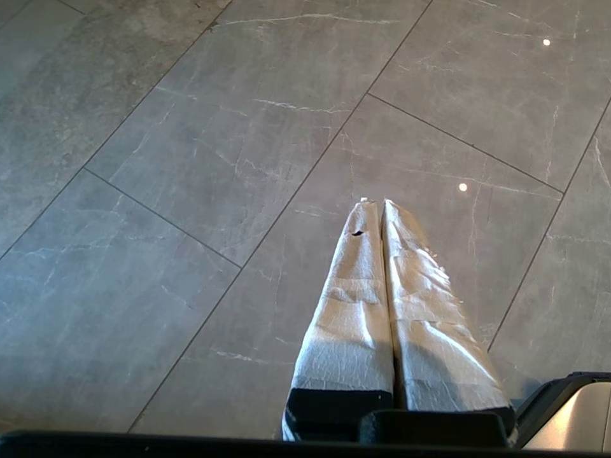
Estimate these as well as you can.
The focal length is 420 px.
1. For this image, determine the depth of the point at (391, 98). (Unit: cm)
approximately 80cm
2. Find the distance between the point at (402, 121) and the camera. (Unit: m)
approximately 0.78m
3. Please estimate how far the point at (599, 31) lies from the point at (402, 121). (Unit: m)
approximately 0.47m
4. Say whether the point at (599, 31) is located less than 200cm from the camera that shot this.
yes
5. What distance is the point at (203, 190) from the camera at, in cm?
approximately 77cm
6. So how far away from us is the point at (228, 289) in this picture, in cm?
approximately 70cm
